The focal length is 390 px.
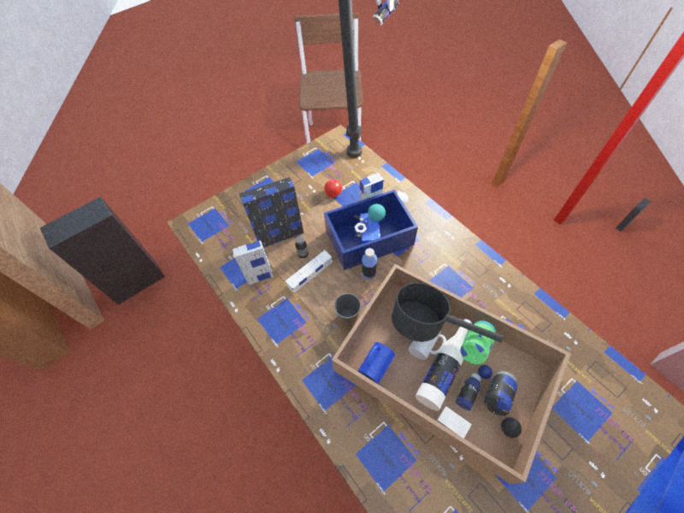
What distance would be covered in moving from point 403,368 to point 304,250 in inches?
22.06

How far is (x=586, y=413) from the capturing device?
1200 mm

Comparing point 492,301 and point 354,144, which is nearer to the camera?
point 492,301

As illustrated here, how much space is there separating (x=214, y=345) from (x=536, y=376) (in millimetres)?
1705

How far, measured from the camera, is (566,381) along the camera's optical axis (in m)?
1.251

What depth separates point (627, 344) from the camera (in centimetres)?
218.1

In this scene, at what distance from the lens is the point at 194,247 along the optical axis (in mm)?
1584

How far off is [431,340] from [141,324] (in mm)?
1854

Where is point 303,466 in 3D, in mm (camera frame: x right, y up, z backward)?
(-191, -1032, -1924)

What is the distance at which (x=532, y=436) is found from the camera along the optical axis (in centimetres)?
109.7

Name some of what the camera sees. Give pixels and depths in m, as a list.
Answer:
- block (454, 422): 1.154 m
- can (383, 13): 1.752 m
- box (273, 211): 1.419 m
- ball (511, 427): 1.133 m

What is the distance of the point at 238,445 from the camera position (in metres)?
1.984

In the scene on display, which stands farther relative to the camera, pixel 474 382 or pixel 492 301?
pixel 492 301

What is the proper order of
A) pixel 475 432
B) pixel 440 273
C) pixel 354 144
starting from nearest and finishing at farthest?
pixel 475 432 < pixel 440 273 < pixel 354 144

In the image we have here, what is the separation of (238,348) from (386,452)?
4.305 ft

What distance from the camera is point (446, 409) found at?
3.855 ft

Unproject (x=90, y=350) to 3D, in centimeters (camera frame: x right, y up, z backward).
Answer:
(-147.0, -54.6, -228.5)

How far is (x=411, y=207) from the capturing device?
1650 mm
